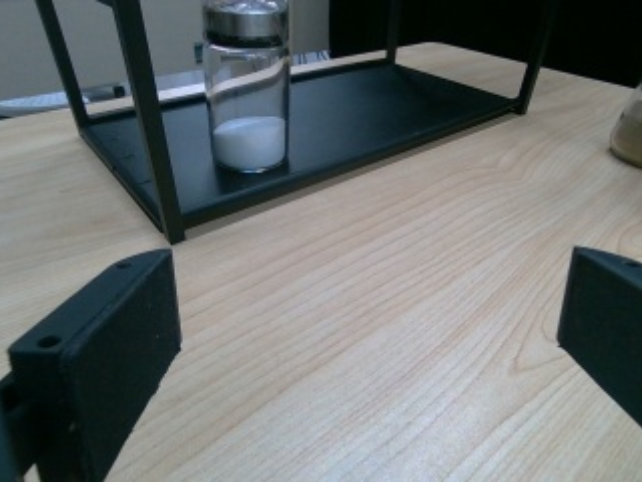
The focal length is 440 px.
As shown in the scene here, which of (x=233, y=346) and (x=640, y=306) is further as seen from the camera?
(x=233, y=346)

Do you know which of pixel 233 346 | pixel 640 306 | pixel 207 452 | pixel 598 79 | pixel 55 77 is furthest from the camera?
pixel 55 77

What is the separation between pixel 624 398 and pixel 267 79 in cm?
26.9

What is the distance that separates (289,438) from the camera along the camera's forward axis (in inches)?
6.69

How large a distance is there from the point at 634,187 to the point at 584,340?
0.329 m

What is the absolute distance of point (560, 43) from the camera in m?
0.790

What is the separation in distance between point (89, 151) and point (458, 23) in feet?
2.993

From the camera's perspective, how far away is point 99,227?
28.2cm

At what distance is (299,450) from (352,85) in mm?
436

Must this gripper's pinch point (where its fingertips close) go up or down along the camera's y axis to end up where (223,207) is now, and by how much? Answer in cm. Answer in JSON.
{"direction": "up", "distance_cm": 3.0}

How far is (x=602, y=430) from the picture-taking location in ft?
0.579

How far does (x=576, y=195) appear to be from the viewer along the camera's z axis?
0.336 meters

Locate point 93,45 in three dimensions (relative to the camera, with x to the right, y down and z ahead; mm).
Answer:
(-719, -617, 1367)

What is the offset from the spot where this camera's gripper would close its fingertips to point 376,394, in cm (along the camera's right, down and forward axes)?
(1.4, 5.8, 7.4)

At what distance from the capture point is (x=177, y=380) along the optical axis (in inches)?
7.49

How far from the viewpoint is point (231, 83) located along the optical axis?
0.290m

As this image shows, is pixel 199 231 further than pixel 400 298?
Yes

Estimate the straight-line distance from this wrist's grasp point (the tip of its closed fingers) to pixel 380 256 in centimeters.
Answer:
15.5

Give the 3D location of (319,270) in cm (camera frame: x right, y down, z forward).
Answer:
(-0.1, 1.7, 25.4)

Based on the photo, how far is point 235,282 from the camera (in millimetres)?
243

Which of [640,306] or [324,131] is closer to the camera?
[640,306]

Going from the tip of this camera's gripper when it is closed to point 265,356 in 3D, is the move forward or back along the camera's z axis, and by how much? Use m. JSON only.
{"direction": "forward", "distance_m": 0.089}

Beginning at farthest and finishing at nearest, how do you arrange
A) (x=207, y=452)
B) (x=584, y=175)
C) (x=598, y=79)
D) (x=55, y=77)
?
(x=55, y=77), (x=598, y=79), (x=584, y=175), (x=207, y=452)

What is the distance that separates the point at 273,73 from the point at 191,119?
151mm

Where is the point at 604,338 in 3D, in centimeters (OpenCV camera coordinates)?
(5.7, 1.9, 8.7)

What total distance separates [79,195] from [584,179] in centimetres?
39.5

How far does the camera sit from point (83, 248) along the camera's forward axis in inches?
10.38
